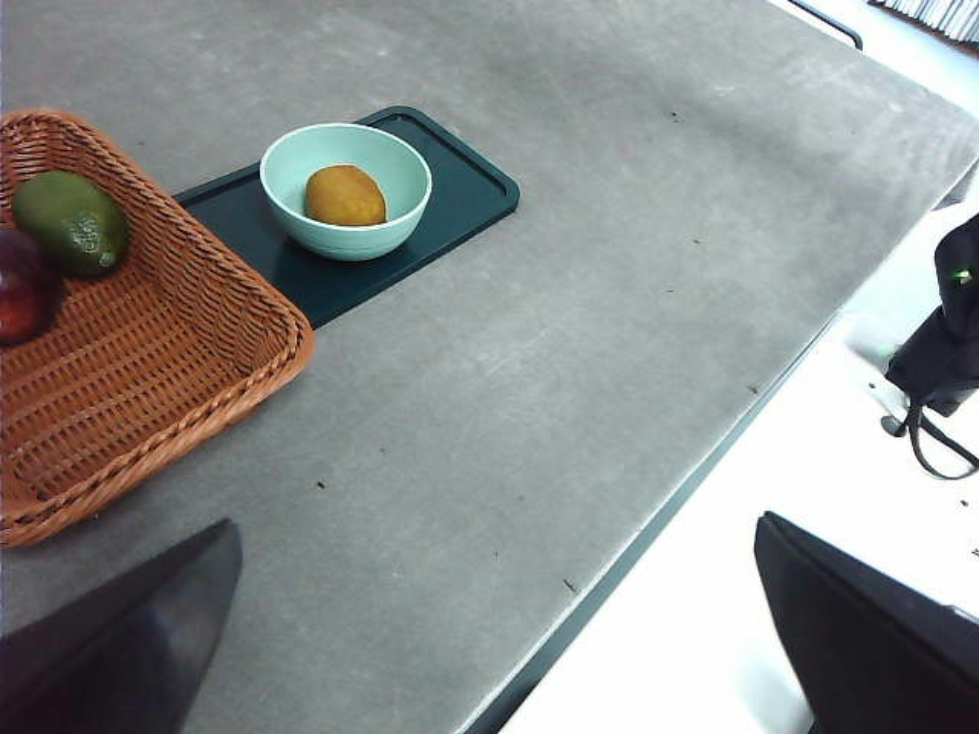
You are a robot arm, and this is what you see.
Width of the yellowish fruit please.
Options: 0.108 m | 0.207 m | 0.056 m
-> 0.056 m
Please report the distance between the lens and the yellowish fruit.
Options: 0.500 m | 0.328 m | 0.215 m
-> 0.500 m
